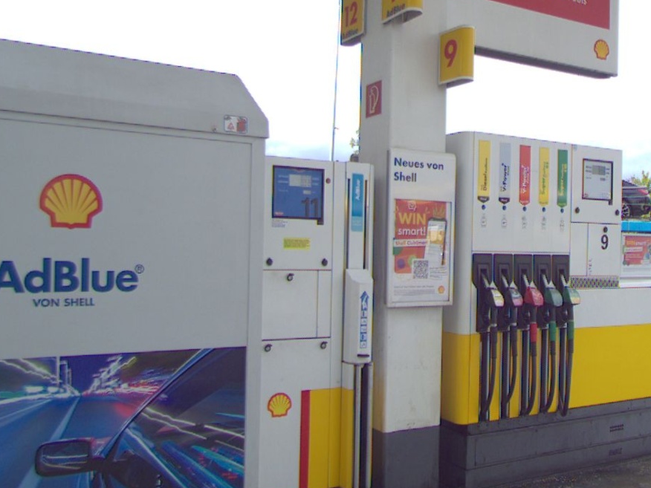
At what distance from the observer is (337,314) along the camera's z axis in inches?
159

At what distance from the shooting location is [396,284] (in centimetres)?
415

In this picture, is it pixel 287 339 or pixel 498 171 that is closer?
pixel 287 339

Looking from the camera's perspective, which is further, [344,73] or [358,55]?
[358,55]

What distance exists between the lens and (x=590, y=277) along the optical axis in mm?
4973

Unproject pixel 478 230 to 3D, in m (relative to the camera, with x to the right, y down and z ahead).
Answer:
(0.94, -0.08, 4.42)

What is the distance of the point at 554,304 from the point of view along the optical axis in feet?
15.2

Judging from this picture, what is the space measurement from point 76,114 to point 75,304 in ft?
2.58

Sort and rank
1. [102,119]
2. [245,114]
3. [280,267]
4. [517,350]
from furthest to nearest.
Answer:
[517,350] > [280,267] > [245,114] > [102,119]

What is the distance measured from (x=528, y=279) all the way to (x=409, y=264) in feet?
2.87

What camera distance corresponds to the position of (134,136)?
3437mm

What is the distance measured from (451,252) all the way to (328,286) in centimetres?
84

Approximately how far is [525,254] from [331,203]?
1.34 meters

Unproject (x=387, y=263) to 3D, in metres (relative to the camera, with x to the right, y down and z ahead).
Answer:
(0.36, 0.11, 4.16)

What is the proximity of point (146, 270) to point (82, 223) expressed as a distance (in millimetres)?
335

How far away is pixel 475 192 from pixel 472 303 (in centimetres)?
65

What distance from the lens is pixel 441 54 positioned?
426cm

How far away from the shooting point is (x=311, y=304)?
3965 mm

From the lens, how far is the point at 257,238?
152 inches

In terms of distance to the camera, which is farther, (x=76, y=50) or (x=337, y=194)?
(x=337, y=194)

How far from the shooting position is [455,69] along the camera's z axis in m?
4.10

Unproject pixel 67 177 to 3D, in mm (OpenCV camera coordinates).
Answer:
(-1094, -273, 3328)

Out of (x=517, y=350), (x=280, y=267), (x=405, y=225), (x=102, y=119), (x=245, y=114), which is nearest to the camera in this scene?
(x=102, y=119)
